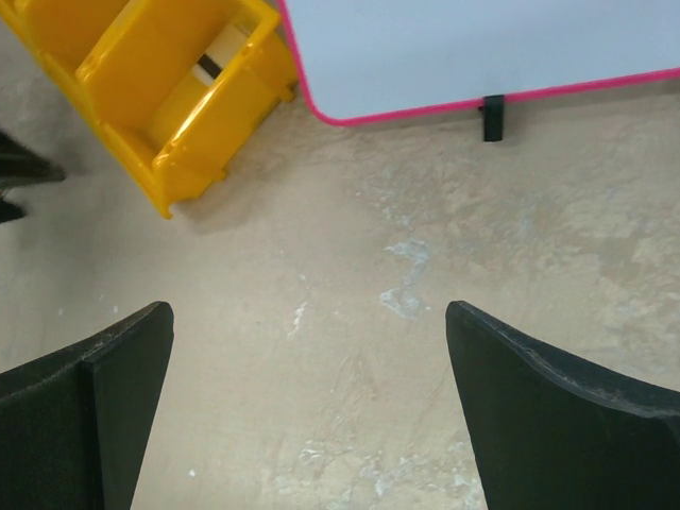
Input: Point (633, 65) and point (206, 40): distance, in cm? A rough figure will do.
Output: Roughly 33 centimeters in a straight line.
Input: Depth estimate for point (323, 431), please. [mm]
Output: That's 345 millimeters.
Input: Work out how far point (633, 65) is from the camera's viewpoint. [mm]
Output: Roughly 285 millimeters.
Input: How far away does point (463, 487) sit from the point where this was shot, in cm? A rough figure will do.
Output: Close to 31 centimeters.
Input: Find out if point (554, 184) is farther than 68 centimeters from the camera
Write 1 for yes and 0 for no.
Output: 0
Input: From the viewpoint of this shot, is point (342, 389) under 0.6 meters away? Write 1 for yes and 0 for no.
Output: 1
